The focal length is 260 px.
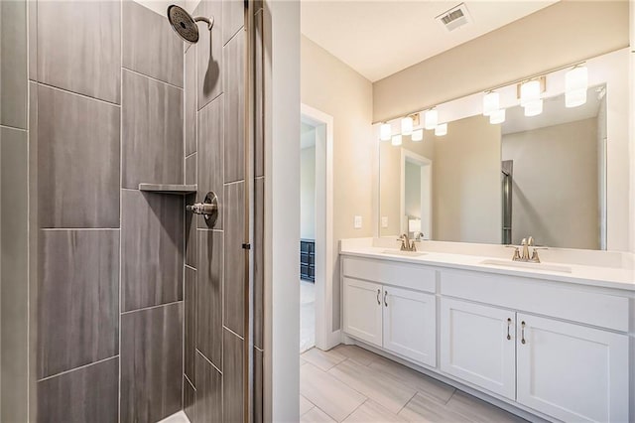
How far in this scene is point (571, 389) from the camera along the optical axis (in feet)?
4.39

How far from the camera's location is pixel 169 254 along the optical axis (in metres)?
1.40

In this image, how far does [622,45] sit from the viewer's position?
1.58m

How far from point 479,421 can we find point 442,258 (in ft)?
3.23

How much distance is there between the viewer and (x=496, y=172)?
209 centimetres

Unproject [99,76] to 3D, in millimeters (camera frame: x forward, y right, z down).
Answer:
(1190, -997, -615)

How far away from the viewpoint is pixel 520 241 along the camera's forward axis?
1.92m

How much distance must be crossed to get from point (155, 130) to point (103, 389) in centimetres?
125

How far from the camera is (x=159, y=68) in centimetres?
138

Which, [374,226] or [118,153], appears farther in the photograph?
[374,226]

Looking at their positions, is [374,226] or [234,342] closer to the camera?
[234,342]

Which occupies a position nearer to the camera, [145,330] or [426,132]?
[145,330]

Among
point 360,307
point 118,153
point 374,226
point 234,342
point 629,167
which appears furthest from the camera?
point 374,226

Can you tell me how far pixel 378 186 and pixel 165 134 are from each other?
200 cm

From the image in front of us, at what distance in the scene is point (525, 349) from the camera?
4.83ft

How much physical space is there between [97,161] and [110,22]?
2.17ft

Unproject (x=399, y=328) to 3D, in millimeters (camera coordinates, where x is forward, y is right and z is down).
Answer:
(2041, 642, 915)

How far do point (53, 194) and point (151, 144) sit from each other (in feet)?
1.48

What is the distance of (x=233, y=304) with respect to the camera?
1036 mm

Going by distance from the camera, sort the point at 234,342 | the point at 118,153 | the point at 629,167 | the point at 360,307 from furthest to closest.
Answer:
the point at 360,307 > the point at 629,167 > the point at 118,153 > the point at 234,342

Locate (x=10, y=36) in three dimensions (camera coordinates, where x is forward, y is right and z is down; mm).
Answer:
(729, -861, -491)

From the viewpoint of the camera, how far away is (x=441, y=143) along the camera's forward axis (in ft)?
7.87

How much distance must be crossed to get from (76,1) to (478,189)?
108 inches
